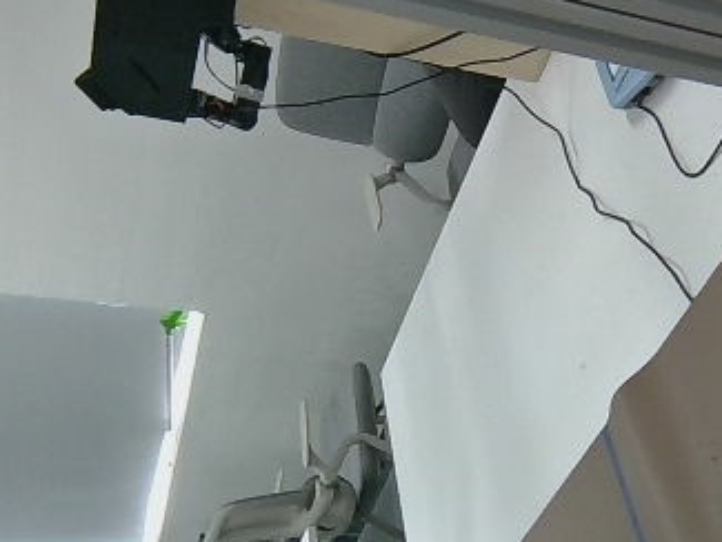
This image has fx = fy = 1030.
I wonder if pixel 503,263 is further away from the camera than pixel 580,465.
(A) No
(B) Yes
B
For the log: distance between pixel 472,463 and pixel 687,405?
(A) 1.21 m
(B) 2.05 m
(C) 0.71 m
C
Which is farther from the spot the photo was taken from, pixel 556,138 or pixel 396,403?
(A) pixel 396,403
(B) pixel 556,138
A
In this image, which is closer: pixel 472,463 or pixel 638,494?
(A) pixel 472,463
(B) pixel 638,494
B
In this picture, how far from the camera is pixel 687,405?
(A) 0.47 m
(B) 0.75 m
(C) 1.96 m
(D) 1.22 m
B
